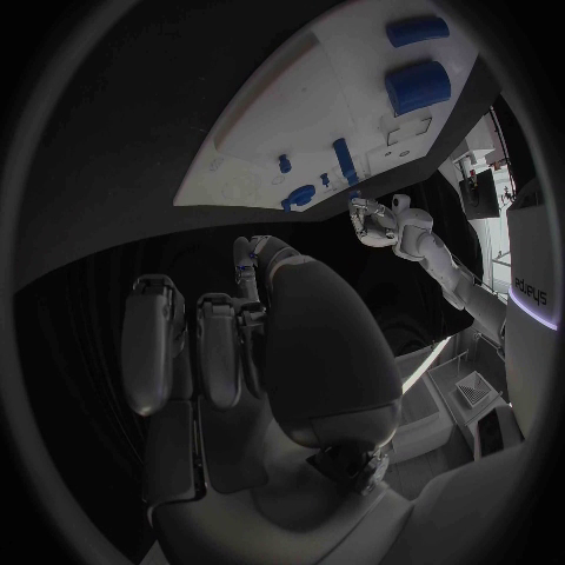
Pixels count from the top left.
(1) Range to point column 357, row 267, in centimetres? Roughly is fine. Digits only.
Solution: 101
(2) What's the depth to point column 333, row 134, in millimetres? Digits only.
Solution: 142
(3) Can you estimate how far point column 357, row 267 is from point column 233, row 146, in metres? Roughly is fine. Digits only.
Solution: 1.07
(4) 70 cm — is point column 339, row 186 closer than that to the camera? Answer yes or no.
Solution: Yes.
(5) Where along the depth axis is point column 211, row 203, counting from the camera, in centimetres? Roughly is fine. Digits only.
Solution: 23
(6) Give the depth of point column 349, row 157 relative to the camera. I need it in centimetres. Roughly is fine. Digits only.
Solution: 16
